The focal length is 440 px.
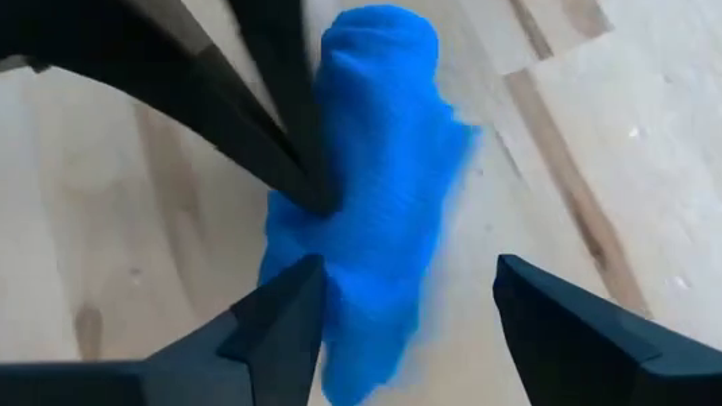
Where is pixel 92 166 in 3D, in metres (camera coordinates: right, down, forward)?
(-0.104, -0.014, 0.170)

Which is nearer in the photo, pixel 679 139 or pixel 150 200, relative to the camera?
pixel 679 139

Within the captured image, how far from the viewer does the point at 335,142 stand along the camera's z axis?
12.8 cm

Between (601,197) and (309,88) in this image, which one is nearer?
(309,88)

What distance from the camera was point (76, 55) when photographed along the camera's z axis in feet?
0.29

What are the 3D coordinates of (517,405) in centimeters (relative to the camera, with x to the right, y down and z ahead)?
(4.8, 6.2, 13.2)

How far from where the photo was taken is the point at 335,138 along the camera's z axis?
0.13 m

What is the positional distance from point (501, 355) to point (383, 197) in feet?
0.21

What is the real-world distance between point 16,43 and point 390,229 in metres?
0.09

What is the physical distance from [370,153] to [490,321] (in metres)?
0.07

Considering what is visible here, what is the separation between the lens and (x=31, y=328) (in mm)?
162

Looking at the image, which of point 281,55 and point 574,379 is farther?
point 281,55

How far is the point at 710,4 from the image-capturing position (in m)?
0.14

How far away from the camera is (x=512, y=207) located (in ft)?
0.47

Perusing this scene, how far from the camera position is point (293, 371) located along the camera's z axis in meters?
0.08

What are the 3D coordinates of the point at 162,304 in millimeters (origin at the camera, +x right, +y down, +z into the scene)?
(-70, 36, 156)

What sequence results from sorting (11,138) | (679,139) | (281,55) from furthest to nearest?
(11,138) > (679,139) > (281,55)

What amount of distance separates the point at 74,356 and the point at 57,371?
0.15 meters

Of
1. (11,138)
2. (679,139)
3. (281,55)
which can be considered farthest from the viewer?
(11,138)

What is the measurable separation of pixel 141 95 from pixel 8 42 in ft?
0.08

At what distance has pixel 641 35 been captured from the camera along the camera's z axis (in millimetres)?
145

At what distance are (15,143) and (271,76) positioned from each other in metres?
0.14

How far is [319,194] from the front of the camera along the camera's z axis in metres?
0.12
